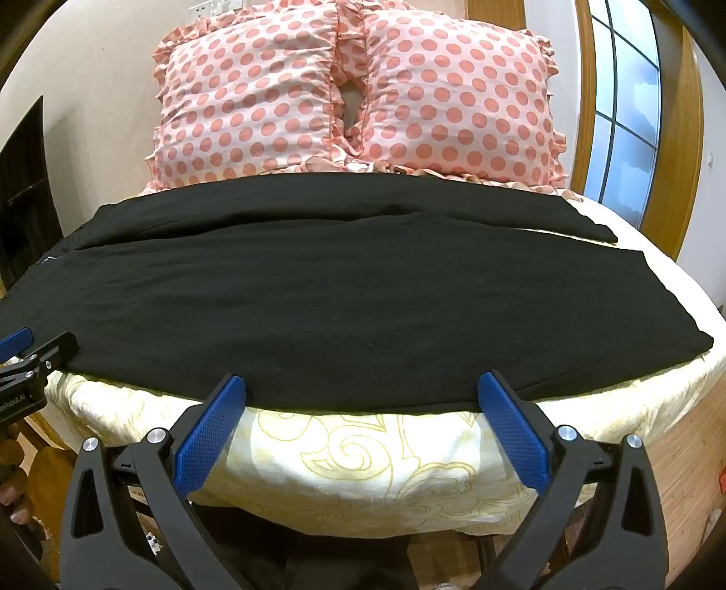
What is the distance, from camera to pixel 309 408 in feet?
0.350

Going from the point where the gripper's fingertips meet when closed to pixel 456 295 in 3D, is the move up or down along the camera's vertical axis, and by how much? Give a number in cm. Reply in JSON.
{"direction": "up", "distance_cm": 3.6}

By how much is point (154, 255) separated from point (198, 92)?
17.02 inches

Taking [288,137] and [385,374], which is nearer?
[385,374]

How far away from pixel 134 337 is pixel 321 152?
433 millimetres

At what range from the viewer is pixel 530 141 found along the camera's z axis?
0.386 meters

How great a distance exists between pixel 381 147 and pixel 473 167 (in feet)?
0.546

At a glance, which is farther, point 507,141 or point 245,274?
point 507,141

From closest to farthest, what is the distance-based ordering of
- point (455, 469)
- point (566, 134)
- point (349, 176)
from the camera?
point (455, 469)
point (349, 176)
point (566, 134)

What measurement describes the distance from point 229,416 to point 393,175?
364 millimetres

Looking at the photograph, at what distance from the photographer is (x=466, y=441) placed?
94 mm

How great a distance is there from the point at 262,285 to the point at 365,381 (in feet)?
0.322

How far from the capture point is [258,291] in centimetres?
16.9

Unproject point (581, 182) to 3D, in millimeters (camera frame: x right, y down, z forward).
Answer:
(635, -325, 580)

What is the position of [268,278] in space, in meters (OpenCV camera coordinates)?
(-0.063, -0.010, 0.180)

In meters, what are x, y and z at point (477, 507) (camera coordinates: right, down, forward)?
(0.049, 0.092, 0.087)

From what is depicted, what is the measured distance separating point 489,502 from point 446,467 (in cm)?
3.2

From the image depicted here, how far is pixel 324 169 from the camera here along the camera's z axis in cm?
43.2

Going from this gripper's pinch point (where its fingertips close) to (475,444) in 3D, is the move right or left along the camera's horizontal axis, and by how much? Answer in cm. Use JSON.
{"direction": "right", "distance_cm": 4.3}

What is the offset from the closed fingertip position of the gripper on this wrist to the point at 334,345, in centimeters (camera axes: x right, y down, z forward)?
(-1.5, -1.2, 0.3)

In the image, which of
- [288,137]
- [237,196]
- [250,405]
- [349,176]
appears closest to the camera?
[250,405]

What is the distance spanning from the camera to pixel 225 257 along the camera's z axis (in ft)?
0.669

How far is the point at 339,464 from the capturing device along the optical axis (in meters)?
0.090

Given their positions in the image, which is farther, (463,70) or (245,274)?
(463,70)

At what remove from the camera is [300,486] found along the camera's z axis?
87mm

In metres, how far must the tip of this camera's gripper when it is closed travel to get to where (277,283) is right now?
0.085

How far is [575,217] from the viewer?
1.012 feet
